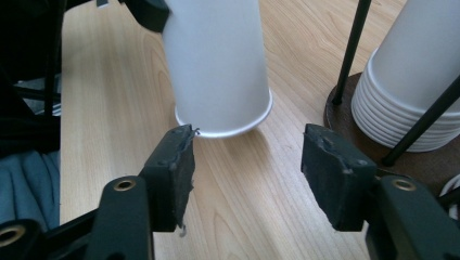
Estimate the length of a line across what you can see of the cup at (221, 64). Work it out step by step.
Physical size ≈ 5.9 cm
Edge pixels: (169, 72), (264, 59)
Size in pixels = √((264 − 169)² + (72 − 59)²) = 96 px
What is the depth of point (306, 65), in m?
0.26
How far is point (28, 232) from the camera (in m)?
0.05
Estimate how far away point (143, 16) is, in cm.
11.9
